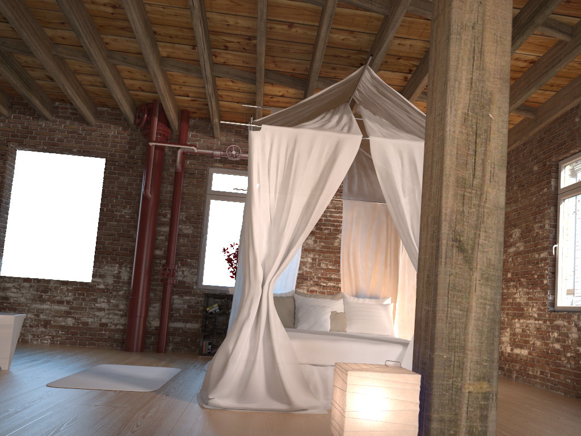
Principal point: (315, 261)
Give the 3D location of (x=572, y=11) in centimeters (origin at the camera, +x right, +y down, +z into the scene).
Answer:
(229, -224, 449)

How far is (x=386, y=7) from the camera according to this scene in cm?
447

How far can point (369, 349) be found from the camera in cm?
390

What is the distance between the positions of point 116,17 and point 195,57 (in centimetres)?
91

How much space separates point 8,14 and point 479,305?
4981 millimetres

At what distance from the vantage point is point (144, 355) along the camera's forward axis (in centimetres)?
635

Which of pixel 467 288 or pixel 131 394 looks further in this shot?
pixel 131 394

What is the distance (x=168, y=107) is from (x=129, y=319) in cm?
281

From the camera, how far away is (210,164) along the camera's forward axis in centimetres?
725

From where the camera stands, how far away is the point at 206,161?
7250 mm

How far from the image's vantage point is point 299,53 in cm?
544

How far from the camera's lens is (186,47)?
5461 millimetres

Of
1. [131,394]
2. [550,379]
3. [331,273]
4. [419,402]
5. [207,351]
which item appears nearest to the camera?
[419,402]

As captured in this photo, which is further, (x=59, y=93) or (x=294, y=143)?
(x=59, y=93)

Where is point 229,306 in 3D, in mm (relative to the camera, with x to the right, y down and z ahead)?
(-1219, 639, 7114)

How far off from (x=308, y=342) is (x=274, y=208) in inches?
41.7

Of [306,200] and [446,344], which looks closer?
[446,344]

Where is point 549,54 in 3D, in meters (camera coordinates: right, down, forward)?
(2.36, -2.09, 5.06)

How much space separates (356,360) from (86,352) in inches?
155

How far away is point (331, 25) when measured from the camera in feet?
14.7

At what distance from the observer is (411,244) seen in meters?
3.87

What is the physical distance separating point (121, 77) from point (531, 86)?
4808 millimetres

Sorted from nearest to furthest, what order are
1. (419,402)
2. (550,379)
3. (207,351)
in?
1. (419,402)
2. (550,379)
3. (207,351)
